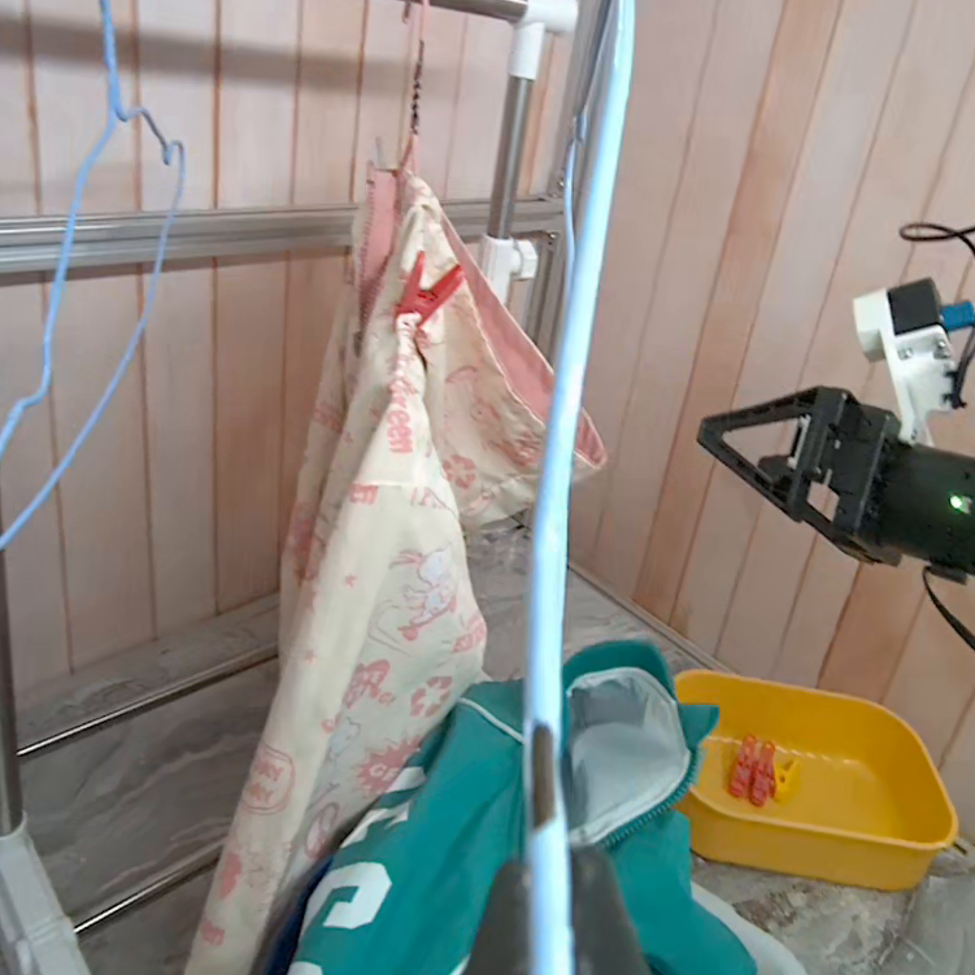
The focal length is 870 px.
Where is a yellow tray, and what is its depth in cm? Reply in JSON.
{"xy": [873, 848], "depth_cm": 68.8}
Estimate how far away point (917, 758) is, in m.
0.779
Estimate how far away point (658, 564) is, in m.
1.055
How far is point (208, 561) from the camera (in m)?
0.859
